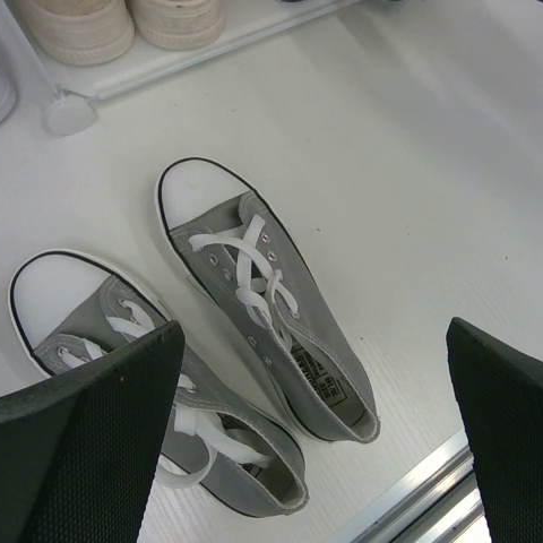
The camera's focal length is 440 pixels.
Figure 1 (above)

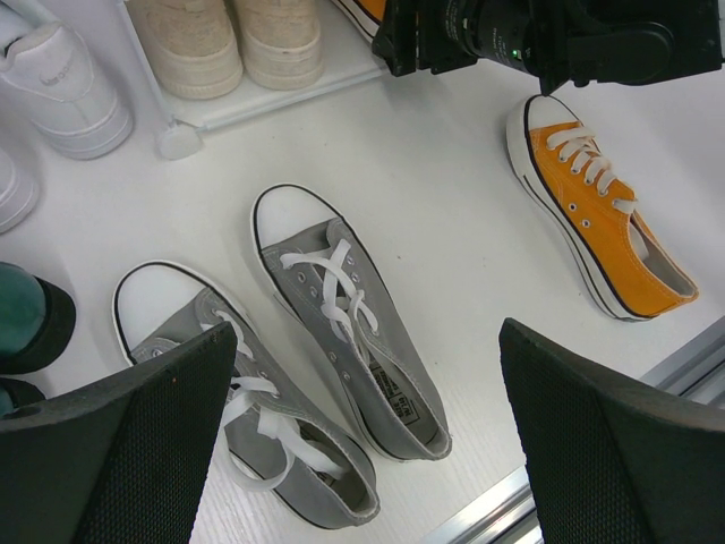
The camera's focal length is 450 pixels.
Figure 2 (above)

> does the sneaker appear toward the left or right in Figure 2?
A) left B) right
B
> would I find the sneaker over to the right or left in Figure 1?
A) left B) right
A
